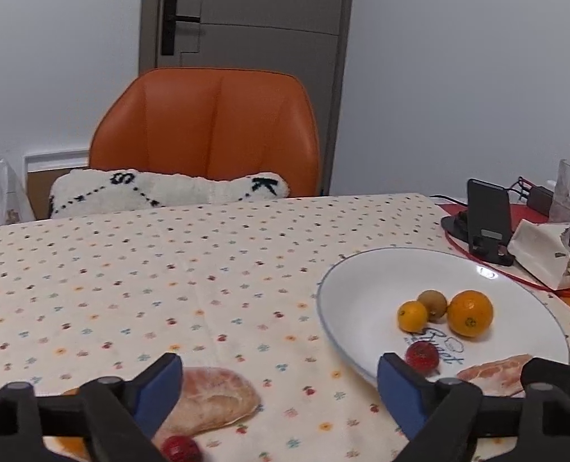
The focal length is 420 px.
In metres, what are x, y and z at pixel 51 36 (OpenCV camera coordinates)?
(-0.893, -0.771, 1.309)

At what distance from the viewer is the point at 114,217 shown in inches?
19.23

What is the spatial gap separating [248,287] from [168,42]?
56.41 inches

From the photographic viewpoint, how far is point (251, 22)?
1.564 metres

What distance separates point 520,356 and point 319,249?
0.788 ft

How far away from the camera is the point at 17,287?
334mm

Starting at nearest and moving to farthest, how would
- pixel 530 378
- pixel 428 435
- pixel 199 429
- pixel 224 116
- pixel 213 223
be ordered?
pixel 428 435 → pixel 530 378 → pixel 199 429 → pixel 213 223 → pixel 224 116

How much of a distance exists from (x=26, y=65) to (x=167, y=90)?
3.183 ft

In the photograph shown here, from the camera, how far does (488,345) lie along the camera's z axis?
1.020 ft

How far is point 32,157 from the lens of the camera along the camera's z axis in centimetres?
146.6

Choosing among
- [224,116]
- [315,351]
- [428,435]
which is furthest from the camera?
[224,116]

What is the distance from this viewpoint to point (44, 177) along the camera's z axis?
4.737ft

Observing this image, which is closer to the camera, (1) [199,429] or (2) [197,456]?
(2) [197,456]

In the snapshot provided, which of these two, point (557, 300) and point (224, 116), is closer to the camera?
point (557, 300)

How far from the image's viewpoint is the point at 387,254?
1.221 ft

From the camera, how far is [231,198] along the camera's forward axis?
0.748 metres

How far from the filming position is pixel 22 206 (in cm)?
137.8

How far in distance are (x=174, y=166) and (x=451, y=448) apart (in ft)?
2.767

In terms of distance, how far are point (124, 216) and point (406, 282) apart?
13.37 inches

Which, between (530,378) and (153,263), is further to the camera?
(153,263)

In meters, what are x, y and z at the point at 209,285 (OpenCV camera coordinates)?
(-0.068, 0.048, 0.371)

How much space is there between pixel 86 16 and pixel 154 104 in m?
0.909

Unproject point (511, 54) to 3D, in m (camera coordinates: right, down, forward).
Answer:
(0.608, -0.488, 0.939)
